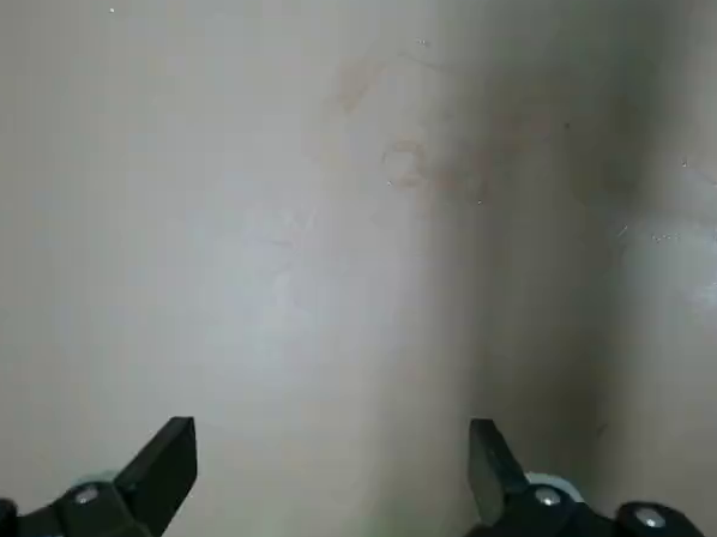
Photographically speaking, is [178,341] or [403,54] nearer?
[403,54]

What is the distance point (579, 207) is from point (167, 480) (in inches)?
22.00

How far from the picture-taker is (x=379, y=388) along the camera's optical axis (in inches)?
24.27

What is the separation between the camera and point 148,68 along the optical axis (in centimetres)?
54.2

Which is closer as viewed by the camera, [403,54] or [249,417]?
[403,54]

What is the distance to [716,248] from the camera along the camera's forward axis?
567 mm

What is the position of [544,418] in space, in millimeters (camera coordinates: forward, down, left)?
(619, 203, -251)

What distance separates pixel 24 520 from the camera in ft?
0.319

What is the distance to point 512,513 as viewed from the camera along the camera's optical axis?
0.302 feet

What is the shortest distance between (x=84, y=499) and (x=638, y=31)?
2.121 ft

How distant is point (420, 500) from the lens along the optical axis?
25.57 inches

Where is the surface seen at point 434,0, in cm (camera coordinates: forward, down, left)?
(52.0, -30.0, -8.5)

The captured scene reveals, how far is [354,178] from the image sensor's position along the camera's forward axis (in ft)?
1.844

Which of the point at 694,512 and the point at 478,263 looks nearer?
the point at 478,263

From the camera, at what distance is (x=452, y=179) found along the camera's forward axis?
0.559 meters

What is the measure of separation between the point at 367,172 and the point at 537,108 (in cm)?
21.1

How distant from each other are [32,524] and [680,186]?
0.662 metres

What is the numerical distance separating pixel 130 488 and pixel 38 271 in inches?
23.94

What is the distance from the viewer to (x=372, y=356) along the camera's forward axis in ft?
1.994

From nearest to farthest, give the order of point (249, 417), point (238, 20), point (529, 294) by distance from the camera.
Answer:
point (238, 20) < point (529, 294) < point (249, 417)

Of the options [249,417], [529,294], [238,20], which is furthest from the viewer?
[249,417]

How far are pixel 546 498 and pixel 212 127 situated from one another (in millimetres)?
550

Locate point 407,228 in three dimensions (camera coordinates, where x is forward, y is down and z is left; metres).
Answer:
(0.573, -0.049, -0.060)
